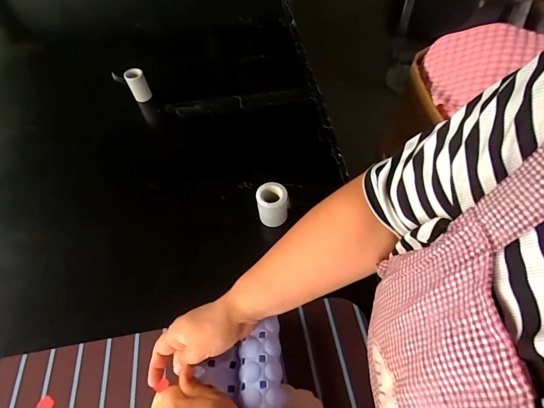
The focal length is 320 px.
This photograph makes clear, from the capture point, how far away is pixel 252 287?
372 mm

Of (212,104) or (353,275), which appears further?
(212,104)

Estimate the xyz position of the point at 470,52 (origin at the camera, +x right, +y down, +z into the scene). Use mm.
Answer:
(678, -519, 1084)

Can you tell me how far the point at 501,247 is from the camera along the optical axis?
18.8 cm

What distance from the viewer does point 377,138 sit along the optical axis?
1.532m

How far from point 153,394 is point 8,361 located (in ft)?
0.735

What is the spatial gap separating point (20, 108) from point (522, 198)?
0.989 m

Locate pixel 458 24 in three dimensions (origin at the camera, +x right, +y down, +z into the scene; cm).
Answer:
(113.8, -108.9, 193.2)

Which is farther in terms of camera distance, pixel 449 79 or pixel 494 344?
pixel 449 79

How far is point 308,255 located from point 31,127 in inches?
29.78

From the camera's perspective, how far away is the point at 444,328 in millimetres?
209

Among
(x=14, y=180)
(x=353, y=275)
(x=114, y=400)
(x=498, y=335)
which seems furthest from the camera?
(x=14, y=180)

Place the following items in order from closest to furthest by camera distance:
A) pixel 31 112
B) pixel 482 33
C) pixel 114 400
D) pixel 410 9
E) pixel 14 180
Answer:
pixel 114 400 < pixel 14 180 < pixel 31 112 < pixel 482 33 < pixel 410 9

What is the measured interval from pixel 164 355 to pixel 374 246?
294 mm

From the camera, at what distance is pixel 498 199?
0.639ft

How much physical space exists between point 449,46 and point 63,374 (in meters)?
1.420

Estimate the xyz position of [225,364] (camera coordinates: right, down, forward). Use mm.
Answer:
(-59, 205, 406)

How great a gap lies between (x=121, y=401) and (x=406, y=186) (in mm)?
439

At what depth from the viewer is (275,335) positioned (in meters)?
0.415

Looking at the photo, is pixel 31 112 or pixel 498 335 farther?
pixel 31 112

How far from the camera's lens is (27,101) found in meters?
0.789

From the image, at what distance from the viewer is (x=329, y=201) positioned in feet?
1.218

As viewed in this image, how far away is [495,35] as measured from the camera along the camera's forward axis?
3.390ft
